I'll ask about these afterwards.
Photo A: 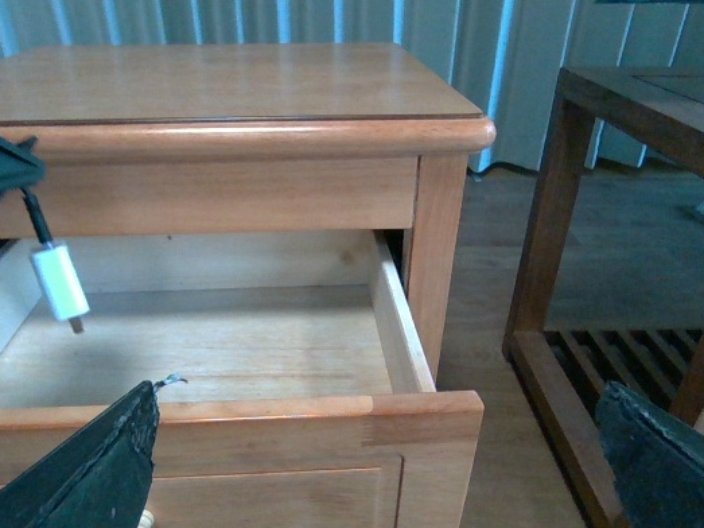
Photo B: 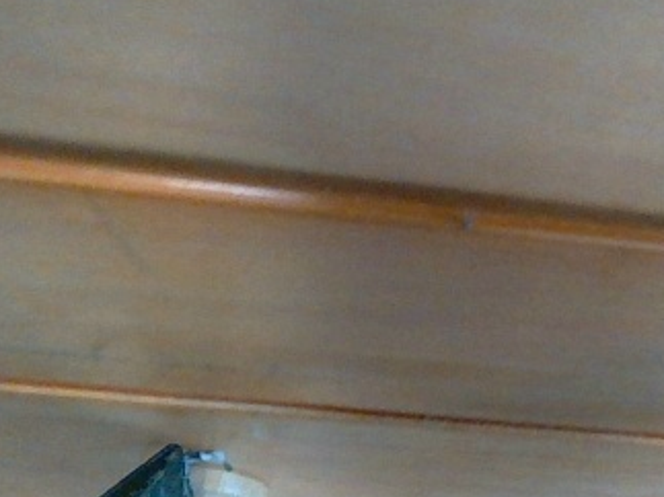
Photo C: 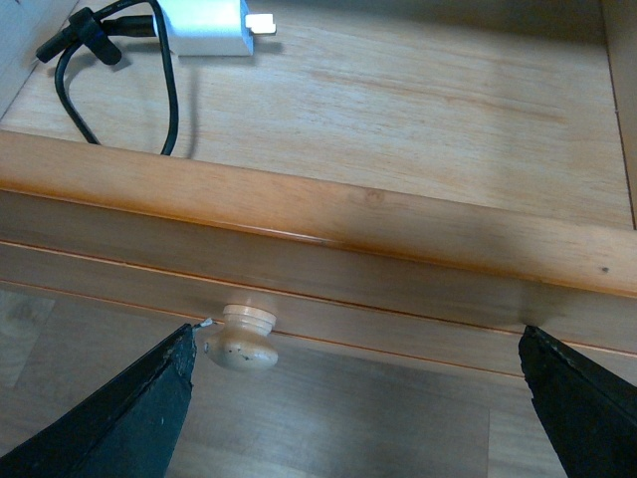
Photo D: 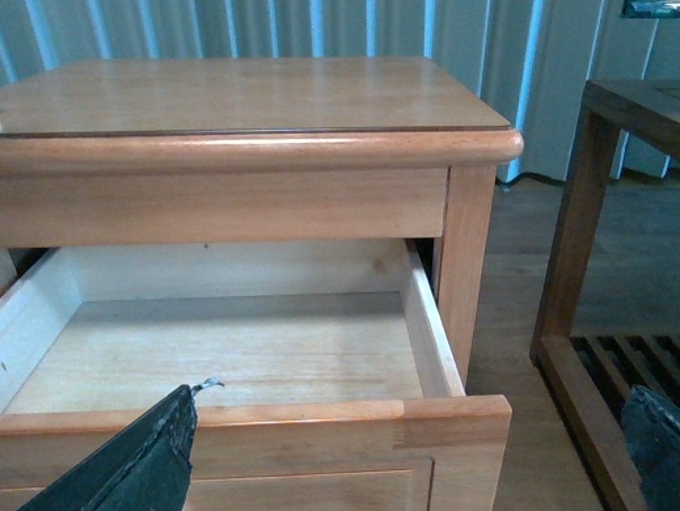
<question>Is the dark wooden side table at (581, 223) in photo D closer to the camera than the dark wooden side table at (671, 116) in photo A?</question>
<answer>no</answer>
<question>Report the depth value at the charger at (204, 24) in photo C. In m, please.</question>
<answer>around 0.190 metres</answer>
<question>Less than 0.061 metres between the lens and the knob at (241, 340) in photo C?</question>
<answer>no</answer>
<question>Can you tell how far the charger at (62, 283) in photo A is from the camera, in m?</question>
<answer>around 0.290 metres</answer>
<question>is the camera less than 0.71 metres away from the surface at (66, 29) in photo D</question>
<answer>no</answer>
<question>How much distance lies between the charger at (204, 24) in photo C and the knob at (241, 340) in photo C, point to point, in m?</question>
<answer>around 0.160 metres</answer>
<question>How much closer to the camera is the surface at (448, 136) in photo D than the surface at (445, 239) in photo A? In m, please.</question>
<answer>0.061 metres</answer>
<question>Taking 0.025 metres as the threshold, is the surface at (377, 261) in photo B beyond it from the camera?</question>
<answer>yes</answer>
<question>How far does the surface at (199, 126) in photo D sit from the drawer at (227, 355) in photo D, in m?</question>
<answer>around 0.201 metres</answer>
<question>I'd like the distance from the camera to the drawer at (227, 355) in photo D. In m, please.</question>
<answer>around 0.469 metres</answer>
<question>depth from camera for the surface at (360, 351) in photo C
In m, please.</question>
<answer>around 0.146 metres</answer>
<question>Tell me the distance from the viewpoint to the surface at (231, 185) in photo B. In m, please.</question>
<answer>around 0.059 metres</answer>
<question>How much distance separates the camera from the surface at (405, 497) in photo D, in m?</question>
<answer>around 0.287 metres</answer>
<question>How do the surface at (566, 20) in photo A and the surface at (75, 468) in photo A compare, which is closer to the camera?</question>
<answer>the surface at (75, 468) in photo A</answer>
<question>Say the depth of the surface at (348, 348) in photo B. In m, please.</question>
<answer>around 0.077 metres</answer>
